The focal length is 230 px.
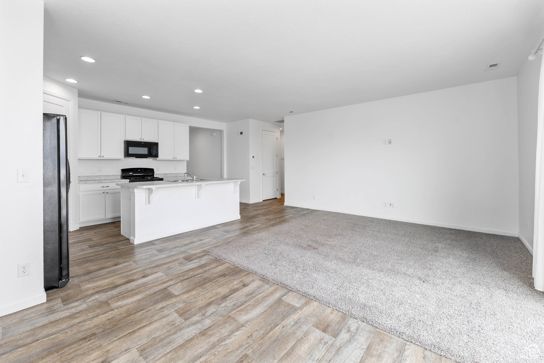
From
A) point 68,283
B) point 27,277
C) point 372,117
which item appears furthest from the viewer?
point 372,117

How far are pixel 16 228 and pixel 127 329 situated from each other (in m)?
1.28

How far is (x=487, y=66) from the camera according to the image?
338cm

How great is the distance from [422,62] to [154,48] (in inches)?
140

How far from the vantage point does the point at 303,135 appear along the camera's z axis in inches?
253

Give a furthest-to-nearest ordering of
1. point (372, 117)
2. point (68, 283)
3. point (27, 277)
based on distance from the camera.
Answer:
point (372, 117)
point (68, 283)
point (27, 277)

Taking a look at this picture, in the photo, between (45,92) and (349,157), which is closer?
(45,92)

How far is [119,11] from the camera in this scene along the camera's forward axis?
7.01ft

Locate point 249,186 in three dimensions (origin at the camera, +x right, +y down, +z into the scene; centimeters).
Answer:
(-69, 16, 718)

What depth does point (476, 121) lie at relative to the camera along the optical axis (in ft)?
13.5

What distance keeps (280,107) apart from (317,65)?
2409 millimetres

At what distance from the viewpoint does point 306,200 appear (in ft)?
21.4

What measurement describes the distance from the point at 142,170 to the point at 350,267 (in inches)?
210

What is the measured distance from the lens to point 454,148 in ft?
14.2

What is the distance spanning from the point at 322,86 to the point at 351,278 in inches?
129

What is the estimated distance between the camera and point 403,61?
3.20 meters

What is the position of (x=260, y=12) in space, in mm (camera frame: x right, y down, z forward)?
(-103, -1580, 2156)

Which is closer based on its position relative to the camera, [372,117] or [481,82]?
[481,82]

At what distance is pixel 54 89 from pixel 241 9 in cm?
381

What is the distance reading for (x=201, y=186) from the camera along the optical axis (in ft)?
14.4

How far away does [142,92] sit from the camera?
4484 millimetres

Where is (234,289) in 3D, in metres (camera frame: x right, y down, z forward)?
(-0.37, 1.06, 2.26)

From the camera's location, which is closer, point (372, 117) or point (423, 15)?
point (423, 15)
